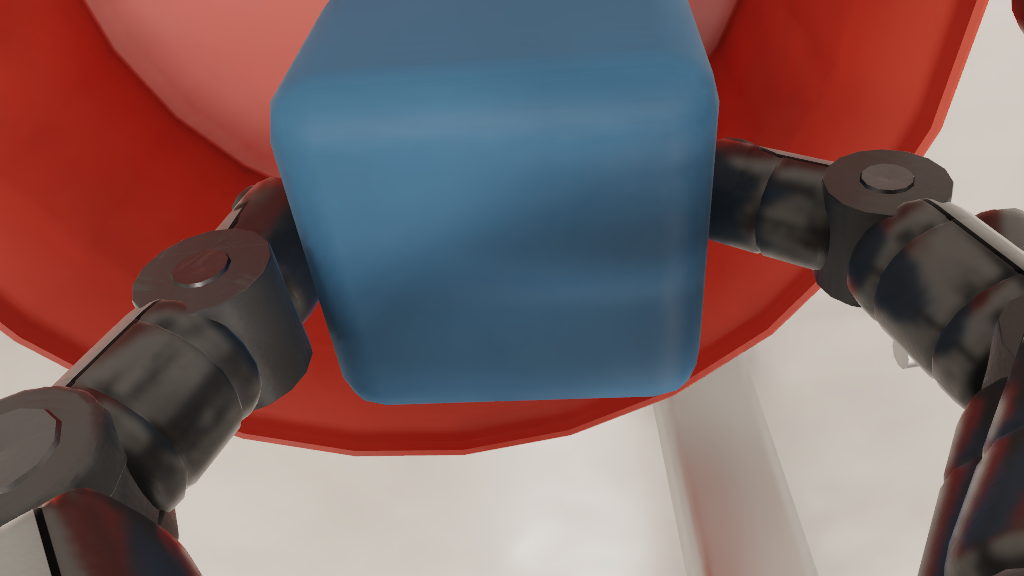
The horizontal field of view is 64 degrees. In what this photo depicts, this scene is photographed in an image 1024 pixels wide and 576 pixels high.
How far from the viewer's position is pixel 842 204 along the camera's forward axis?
10.6cm

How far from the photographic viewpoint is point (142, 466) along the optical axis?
9.5 cm

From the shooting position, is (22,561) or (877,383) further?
(877,383)

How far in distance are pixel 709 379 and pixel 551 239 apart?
0.327m

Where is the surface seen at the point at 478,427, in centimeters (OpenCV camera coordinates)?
(-1.3, 5.2, 30.8)

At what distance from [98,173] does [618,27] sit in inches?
10.17

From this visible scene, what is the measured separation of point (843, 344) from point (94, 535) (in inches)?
17.59

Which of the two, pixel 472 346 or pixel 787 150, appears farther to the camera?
pixel 787 150

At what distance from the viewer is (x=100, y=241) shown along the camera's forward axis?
0.953ft

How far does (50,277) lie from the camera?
27.4cm

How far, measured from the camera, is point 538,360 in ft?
0.415

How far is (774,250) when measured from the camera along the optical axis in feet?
0.385

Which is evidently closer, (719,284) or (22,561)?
(22,561)

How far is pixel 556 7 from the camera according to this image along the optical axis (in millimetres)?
115

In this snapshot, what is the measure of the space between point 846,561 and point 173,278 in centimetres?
60.6

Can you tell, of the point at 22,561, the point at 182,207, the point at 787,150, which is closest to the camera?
the point at 22,561

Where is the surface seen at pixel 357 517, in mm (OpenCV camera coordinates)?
(-106, 157, 560)

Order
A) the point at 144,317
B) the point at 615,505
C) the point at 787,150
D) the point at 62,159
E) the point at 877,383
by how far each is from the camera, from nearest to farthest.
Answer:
1. the point at 144,317
2. the point at 787,150
3. the point at 62,159
4. the point at 877,383
5. the point at 615,505

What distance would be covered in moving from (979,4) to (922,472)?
0.418 meters

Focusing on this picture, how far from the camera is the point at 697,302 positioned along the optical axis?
0.122m

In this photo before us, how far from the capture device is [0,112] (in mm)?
270

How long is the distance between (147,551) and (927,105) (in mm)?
219

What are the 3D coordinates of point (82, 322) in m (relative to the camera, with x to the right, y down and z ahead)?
(-0.146, 0.012, 0.279)
